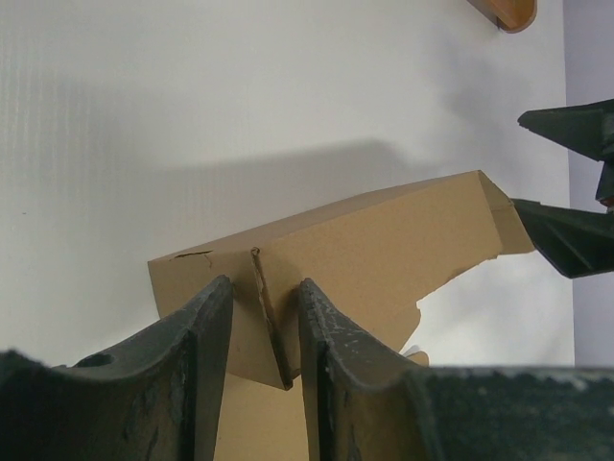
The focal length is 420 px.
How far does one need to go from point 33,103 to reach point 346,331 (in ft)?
0.541

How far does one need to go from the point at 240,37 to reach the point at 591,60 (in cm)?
74.4

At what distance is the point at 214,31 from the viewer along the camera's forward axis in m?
0.232

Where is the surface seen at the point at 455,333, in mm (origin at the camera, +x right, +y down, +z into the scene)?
(147, 103, 420)

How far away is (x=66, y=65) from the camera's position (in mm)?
178

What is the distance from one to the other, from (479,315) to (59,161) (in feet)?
1.396

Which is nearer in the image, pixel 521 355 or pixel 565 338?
pixel 521 355

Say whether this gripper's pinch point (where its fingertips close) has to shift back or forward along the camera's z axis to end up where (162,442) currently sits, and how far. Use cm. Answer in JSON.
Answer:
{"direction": "back", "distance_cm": 8.5}

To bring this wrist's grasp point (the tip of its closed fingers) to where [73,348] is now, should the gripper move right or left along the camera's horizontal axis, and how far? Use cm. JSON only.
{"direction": "left", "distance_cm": 8.8}

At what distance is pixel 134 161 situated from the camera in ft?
0.650

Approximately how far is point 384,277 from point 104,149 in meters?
0.141

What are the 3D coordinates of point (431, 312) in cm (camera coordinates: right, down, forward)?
(11.4, 7.6, 38.8)

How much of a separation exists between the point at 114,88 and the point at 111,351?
0.512 feet

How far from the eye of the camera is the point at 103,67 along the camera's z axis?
189 millimetres

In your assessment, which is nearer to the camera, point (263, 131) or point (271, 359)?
point (271, 359)

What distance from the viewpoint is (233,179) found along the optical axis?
0.239 meters

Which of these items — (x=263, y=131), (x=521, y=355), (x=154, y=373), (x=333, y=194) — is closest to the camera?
(x=154, y=373)

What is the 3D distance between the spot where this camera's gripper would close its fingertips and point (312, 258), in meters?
0.020

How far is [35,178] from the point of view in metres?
0.168

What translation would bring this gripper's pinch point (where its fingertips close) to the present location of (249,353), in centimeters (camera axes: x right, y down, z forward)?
(-0.5, 2.6, -0.1)

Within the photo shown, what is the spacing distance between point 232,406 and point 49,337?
0.347ft

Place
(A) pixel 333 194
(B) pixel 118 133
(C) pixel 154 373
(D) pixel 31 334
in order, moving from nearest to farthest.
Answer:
(C) pixel 154 373 < (D) pixel 31 334 < (B) pixel 118 133 < (A) pixel 333 194

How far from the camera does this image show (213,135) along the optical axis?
230mm

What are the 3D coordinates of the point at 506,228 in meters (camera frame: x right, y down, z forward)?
(0.123, -0.001, 0.265)

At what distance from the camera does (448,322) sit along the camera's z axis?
41.0cm

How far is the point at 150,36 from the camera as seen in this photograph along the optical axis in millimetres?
205

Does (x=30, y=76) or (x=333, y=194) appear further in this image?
(x=333, y=194)
